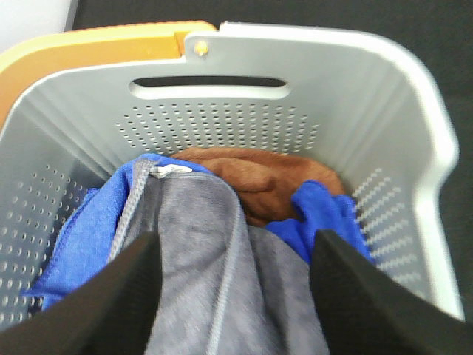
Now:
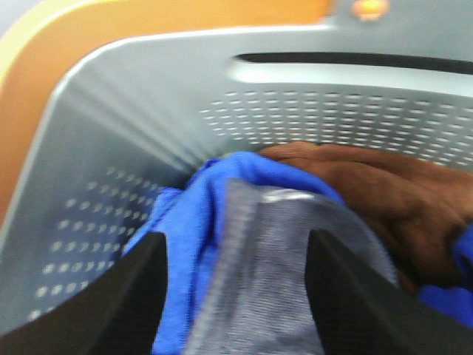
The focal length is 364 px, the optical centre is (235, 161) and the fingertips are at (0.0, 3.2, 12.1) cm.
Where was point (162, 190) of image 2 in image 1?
[88, 191]
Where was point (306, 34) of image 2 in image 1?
[173, 65]
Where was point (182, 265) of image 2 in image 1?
[104, 228]
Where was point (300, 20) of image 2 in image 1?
[168, 56]
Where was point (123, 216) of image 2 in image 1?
[58, 206]
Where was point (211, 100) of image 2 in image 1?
[121, 114]
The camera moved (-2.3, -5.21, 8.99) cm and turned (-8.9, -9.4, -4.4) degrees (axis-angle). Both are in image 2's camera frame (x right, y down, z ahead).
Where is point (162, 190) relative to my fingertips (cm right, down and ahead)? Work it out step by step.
Same point in image 1: (88, 191)
Lens distortion: small
Corrected for the turn = (88, 191) rotated by (8.9, 9.4, 4.4) degrees = (154, 126)
Parallax in y = 126 - 190 = -64 px
Pixels from centre = 126 - 161 = -35 px
Depth = (focal length * move down - pixels from centre * move ahead) / parallax = (364 * (-5.21) - (-35) * 8.99) / (-64) = (-1896.44 - (-314.65)) / (-64) = -1581.79 / (-64) = 24.7 cm
Right of the camera = (x - centre x) * depth / focal length = (162 - 235) * 24.7 / 364 = -5.0 cm
Down from the camera = (y - centre y) * depth / focal length = (190 - 161) * 24.7 / 364 = 2.0 cm
Offset = (right, down, depth) - fingertips = (-5.0, 2.0, 24.7) - (0.0, 3.2, 12.1) = (-5.0, -1.2, 12.6) cm
Between the fingers? no
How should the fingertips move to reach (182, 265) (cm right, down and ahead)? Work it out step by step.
Same point in image 1: (104, 228)
Lens distortion: small
Corrected for the turn = (104, 228) rotated by (8.9, 9.4, 4.4) degrees = (167, 162)
Parallax in y = 162 - 265 = -103 px
Pixels from centre = 162 - 161 = 1 px
Depth = (focal length * move down - pixels from centre * move ahead) / parallax = (364 * (-5.21) - 1 * 8.99) / (-103) = (-1896.44 - 8.99) / (-103) = -1905.43 / (-103) = 18.5 cm
Right of the camera = (x - centre x) * depth / focal length = (182 - 235) * 18.5 / 364 = -2.7 cm
Down from the camera = (y - centre y) * depth / focal length = (265 - 161) * 18.5 / 364 = 5.3 cm
Offset = (right, down, depth) - fingertips = (-2.7, 5.3, 18.5) - (0.0, 3.2, 12.1) = (-2.7, 2.1, 6.4) cm
Between the fingers? no
